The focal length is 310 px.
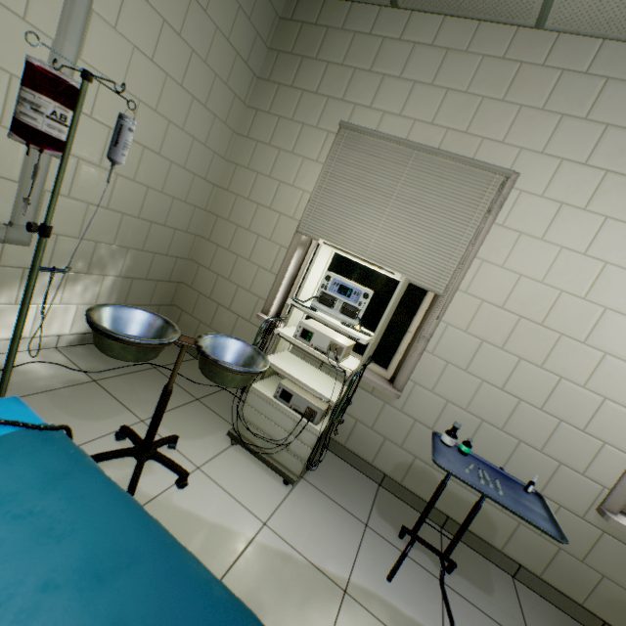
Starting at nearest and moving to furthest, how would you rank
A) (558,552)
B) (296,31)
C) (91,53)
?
(91,53)
(558,552)
(296,31)

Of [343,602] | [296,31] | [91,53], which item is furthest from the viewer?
[296,31]

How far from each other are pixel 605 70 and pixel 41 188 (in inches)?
135

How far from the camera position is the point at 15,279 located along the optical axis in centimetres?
193

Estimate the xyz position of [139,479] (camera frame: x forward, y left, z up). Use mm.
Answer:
(1494, 829, -796)

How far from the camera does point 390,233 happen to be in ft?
7.73

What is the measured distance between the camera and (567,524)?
6.64 feet

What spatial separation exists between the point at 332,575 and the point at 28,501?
1.59m

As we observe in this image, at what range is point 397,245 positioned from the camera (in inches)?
92.0

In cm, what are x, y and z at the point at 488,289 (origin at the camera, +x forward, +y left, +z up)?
(216, -121, 17)

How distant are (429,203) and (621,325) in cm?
139

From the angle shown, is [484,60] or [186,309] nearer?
[484,60]

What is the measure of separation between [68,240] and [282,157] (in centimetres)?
173

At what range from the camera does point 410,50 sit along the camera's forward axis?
91.2 inches

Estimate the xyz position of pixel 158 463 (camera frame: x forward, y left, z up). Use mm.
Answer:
(1769, 870, -848)

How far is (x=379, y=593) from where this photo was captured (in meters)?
1.60

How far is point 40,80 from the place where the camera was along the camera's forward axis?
939 millimetres

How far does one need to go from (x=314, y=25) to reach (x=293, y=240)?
176cm

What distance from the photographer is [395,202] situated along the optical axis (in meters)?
2.34

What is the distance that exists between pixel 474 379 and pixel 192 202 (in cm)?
272

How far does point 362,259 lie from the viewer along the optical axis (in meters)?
1.83

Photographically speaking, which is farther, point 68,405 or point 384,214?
point 384,214
